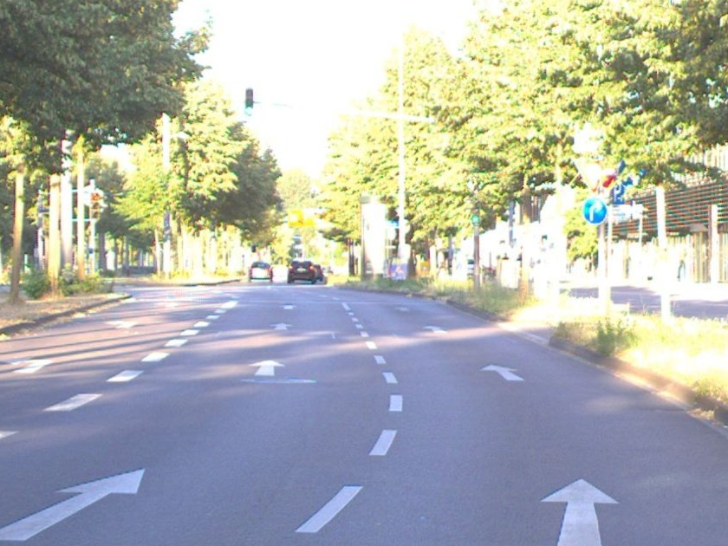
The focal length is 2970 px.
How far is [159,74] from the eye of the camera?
213 feet

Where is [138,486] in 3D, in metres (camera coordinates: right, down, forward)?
(-1.44, 1.35, 18.97)

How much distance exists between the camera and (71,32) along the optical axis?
149ft

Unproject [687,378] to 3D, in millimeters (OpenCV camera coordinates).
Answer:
(3670, 1192, 33586)

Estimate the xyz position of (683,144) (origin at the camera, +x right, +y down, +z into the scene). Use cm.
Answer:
(491, -197, 4554)

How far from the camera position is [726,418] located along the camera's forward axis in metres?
28.0

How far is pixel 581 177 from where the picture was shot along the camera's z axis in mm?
75075

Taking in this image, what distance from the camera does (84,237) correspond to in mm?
76070

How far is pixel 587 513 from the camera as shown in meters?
17.6

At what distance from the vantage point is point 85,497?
59.6 feet

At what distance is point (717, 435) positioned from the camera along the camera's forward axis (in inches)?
999

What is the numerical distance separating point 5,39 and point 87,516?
2978cm

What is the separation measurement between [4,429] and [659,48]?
51.4 feet

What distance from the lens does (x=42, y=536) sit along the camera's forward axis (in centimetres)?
1568
